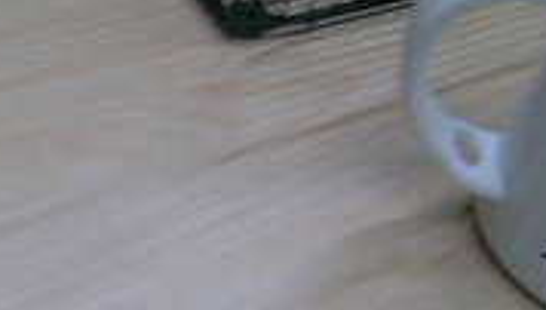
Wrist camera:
[INFO] the spot at pixel [357, 308] camera depth (centimetres): 20.6
[INFO] the spot at pixel [249, 158] depth from viewpoint (centimetres): 24.1
[INFO] distance the spot at pixel [249, 158] to the spot at pixel [351, 296] (centimetres): 6.2
